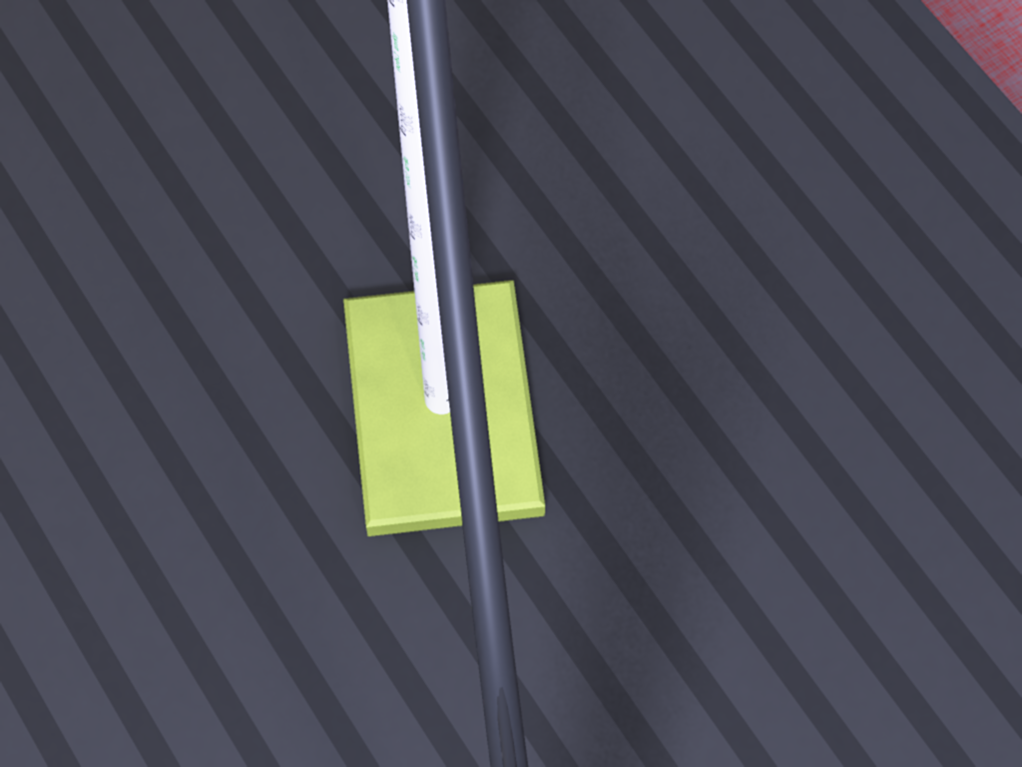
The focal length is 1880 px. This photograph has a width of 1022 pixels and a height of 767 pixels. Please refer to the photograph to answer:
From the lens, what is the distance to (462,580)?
2.478 ft

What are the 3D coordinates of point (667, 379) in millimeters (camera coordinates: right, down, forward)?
(66, -2, 792)

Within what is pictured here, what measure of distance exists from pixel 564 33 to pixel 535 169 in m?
0.073

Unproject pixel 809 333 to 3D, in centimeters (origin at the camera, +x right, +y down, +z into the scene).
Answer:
(12.7, -2.1, 80.1)

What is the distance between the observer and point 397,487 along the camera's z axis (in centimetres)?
75.5

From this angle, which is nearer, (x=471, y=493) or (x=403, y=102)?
(x=471, y=493)

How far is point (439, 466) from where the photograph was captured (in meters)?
0.759

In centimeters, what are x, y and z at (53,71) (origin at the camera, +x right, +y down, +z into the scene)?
(-20.7, -14.1, 85.2)

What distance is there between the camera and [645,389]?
78.9 cm

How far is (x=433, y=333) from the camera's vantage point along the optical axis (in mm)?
698

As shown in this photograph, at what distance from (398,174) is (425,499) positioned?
0.160 m

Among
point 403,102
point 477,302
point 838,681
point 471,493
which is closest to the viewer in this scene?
point 471,493

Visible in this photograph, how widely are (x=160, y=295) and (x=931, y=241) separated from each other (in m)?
0.334

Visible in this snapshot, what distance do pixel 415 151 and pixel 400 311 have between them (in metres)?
0.212

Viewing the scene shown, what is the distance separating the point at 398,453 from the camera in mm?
761

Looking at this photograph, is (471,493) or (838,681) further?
(838,681)

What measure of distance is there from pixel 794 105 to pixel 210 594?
1.108 ft

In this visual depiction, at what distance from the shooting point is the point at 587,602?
0.752m

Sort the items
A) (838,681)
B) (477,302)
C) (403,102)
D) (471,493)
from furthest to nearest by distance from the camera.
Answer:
(477,302) > (838,681) > (403,102) > (471,493)

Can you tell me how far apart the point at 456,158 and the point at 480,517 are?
0.273 feet

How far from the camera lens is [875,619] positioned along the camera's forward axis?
29.51 inches

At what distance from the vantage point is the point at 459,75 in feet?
2.795

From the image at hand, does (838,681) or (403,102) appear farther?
(838,681)
